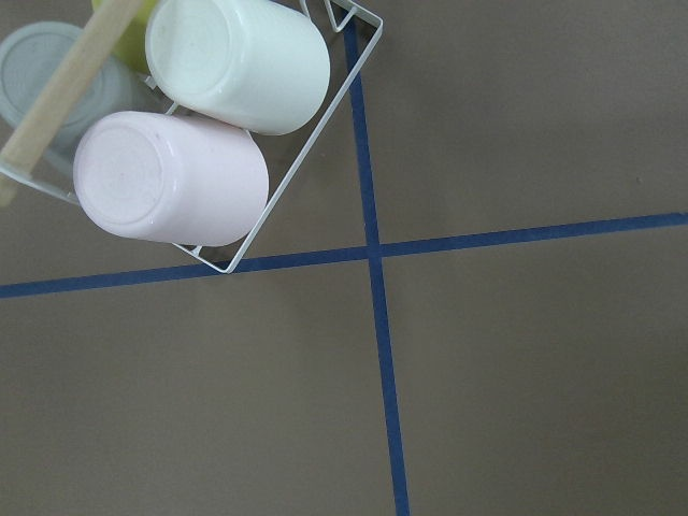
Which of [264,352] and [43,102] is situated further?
[264,352]

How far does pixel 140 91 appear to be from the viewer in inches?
10.40

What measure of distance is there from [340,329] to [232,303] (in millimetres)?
83

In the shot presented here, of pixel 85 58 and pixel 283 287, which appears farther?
pixel 283 287

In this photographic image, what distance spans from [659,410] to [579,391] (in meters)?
0.06

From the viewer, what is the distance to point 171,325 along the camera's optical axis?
0.38m

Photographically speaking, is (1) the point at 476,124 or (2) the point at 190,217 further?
(1) the point at 476,124

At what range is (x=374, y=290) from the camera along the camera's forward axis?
0.38 m

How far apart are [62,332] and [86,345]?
2.1 cm

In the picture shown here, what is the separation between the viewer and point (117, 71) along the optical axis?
242 millimetres

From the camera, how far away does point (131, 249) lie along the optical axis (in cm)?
38.2

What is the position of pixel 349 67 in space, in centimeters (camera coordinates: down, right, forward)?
(-15.1, 0.4, 38.9)

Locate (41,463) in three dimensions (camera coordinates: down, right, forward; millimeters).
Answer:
(152, -227, 372)

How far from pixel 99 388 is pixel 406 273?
0.25m

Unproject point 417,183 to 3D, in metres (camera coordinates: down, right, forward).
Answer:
(-0.059, 0.056, 0.381)

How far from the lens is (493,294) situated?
374 millimetres

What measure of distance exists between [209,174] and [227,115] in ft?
0.12

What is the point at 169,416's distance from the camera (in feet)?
1.22

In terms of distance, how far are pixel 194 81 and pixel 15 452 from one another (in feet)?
1.05

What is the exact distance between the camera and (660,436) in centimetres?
36.3

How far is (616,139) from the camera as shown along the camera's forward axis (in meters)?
0.38
